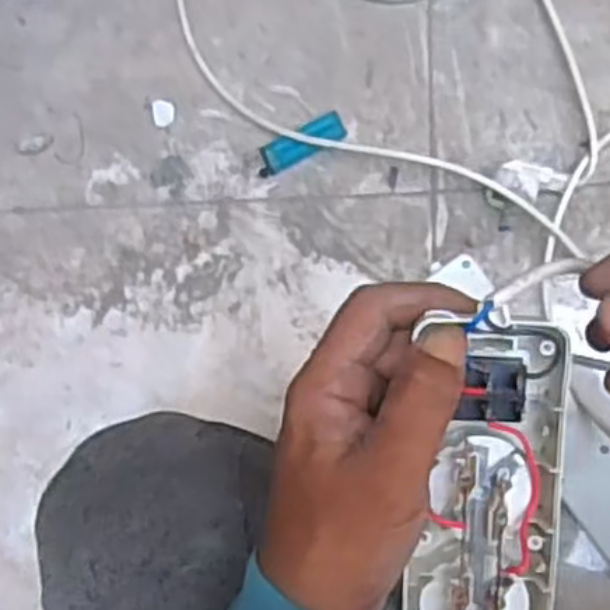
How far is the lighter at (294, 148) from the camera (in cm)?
75.0
